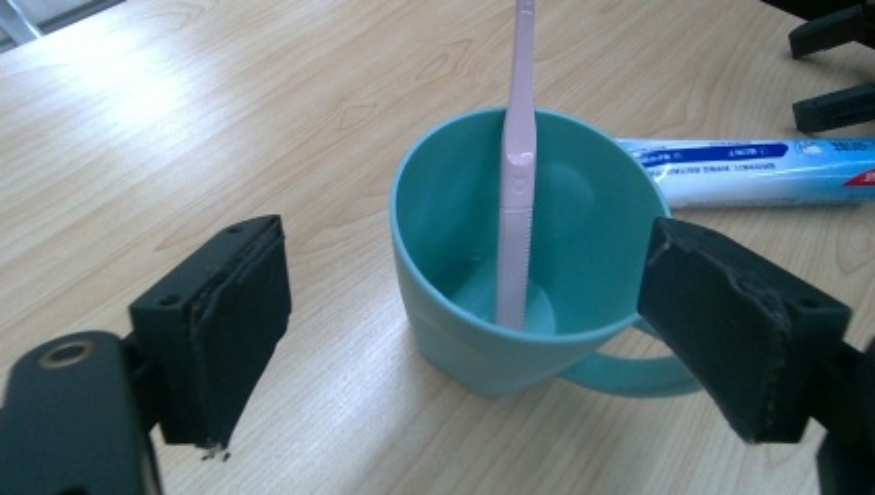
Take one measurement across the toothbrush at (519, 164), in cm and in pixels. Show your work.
Actual size ≈ 1.2 cm
Opposite edges: (503, 164), (536, 165)
Size in the image = √((536 - 503)² + (165 - 164)²) = 33 px
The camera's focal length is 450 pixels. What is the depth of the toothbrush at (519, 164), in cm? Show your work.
Distance from the camera = focal length × actual size / size in the image = 450 × 1.2 / 33 = 16.4 cm
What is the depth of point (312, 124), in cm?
28.4
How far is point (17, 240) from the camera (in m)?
0.232
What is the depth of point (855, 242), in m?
0.261
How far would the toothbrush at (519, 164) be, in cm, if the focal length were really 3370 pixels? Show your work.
Distance from the camera = focal length × actual size / size in the image = 3370 × 1.2 / 33 = 122.5 cm
